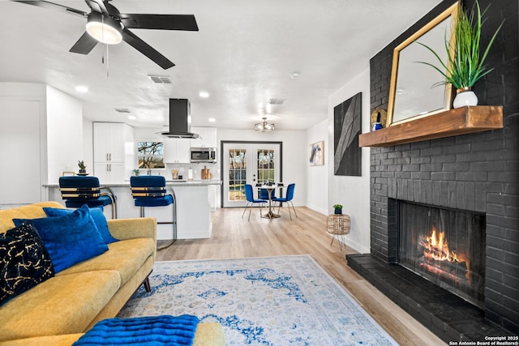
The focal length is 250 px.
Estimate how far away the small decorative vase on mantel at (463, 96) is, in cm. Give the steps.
Opposite edges: (452, 101), (478, 101)
True span ≈ 16.7 cm
Apparent span = 478 - 452 = 26 px
Distance = focal length × true span / apparent span = 250 × 16.7 / 26 = 160.6 cm
